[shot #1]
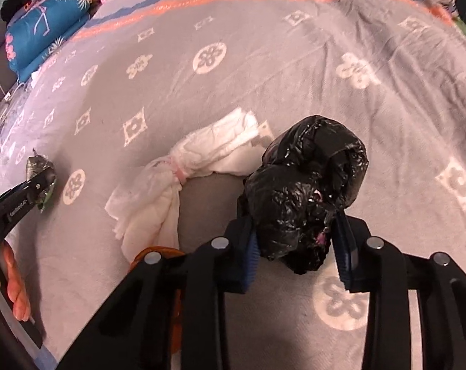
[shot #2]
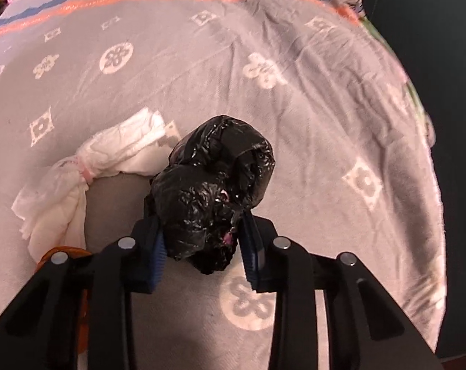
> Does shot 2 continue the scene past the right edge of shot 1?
yes
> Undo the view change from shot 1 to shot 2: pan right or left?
left
